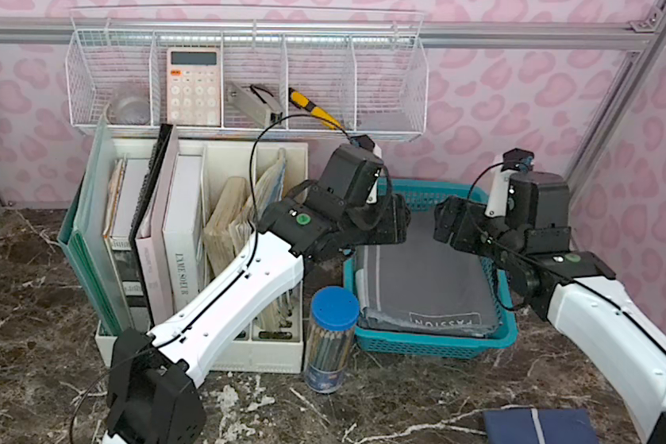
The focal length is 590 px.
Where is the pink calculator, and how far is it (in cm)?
(193, 73), 96.5 cm
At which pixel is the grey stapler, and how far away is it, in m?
(255, 102), 1.009 m
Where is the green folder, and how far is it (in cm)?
(90, 239), 77.6 cm
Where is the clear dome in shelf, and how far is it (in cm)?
(134, 110), 99.9 cm
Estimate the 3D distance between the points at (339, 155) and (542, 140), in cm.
68.5
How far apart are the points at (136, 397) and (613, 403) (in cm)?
77.9
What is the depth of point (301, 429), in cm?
92.1
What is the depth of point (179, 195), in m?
0.88
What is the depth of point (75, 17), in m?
0.95
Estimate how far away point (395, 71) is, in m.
1.03
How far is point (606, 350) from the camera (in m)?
0.55
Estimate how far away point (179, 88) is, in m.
0.97
